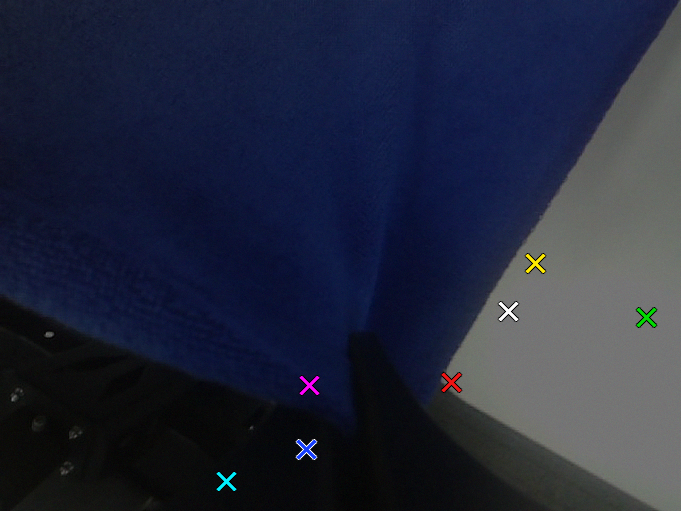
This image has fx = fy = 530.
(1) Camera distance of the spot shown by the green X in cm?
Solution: 26.1 cm
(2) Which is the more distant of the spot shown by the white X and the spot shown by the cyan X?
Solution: the spot shown by the white X
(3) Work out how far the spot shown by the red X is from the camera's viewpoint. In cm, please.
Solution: 30.8 cm
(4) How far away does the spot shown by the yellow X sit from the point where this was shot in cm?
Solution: 26.9 cm
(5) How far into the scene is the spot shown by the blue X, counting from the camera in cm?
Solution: 7.4 cm
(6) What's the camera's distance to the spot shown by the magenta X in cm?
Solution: 9.2 cm
